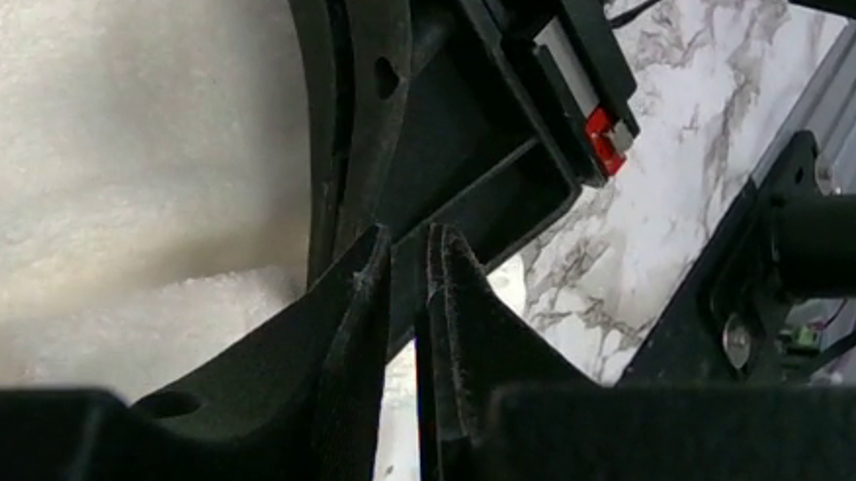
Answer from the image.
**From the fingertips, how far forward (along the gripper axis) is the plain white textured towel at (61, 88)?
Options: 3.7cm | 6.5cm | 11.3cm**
6.5cm

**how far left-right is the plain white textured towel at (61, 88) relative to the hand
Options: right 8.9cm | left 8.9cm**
left 8.9cm

